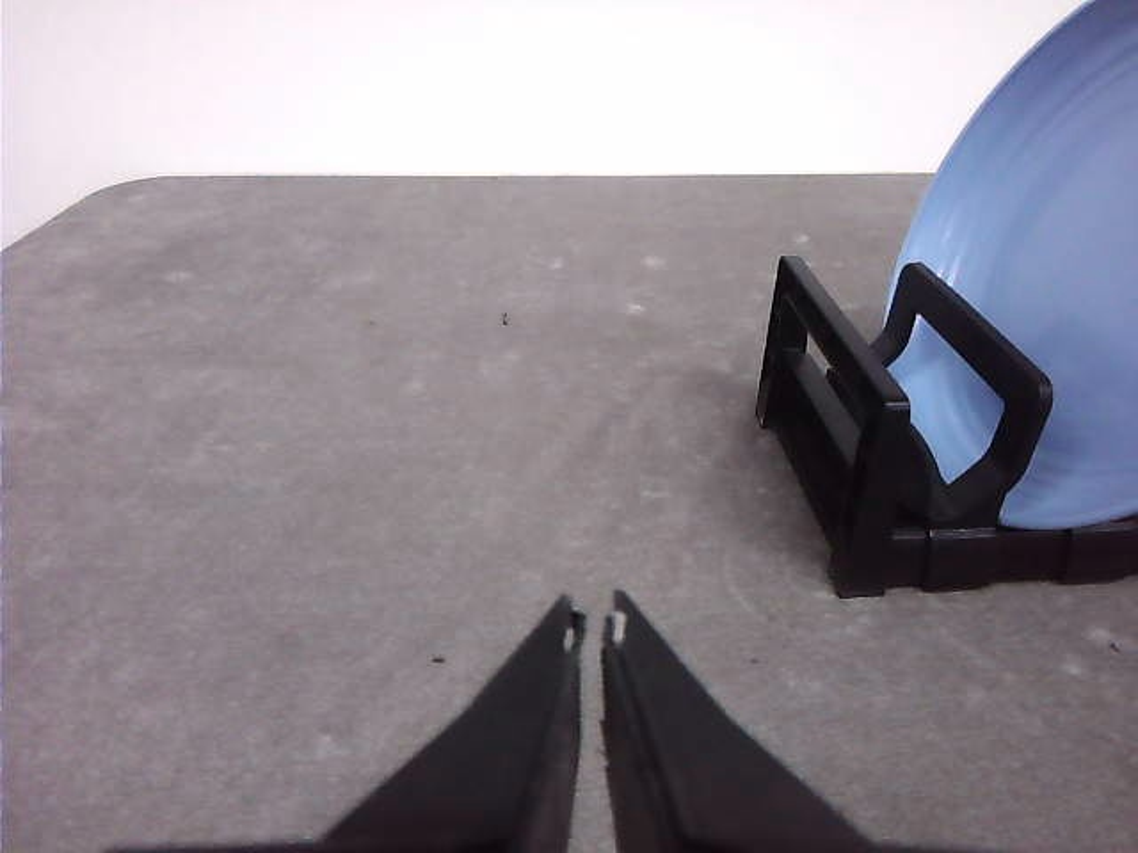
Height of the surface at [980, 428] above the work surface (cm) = 2.4
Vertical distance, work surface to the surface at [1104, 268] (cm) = 8.9
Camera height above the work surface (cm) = 20.4
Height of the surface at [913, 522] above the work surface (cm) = 2.2
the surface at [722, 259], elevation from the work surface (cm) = 0.0
